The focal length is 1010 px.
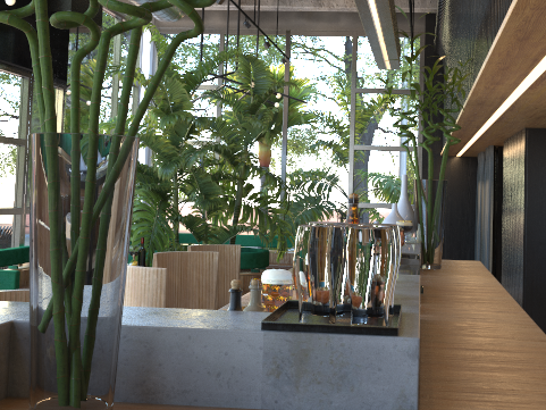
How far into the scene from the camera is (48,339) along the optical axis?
184 cm

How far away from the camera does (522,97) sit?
5403mm

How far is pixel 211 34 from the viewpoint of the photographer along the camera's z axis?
1459 centimetres

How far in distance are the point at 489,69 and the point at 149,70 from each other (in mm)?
10638

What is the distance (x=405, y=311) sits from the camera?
7.94 feet

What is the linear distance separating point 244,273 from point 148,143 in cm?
174

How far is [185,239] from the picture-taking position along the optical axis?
47.1 feet

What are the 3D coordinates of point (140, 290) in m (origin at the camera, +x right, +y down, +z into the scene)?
(-0.59, 0.38, 4.62)

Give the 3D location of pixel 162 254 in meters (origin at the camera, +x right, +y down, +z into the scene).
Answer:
(-0.61, 0.27, 5.68)

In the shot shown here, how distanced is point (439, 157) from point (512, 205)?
5196 millimetres

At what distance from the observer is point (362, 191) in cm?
1429

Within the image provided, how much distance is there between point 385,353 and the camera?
1996mm

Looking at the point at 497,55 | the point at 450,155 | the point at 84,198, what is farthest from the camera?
the point at 450,155

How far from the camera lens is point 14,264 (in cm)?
1002

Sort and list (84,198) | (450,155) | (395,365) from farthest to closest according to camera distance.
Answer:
(450,155), (395,365), (84,198)

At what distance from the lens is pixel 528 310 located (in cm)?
778

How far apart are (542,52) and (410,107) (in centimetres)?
1053

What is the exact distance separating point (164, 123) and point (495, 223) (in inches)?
148

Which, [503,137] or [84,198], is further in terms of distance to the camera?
[503,137]

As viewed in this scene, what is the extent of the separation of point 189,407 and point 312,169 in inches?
489

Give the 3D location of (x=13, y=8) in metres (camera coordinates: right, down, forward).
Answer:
(-2.51, -1.90, 9.75)

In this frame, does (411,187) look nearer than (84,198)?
No

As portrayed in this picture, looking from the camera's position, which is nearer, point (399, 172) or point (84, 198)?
point (84, 198)
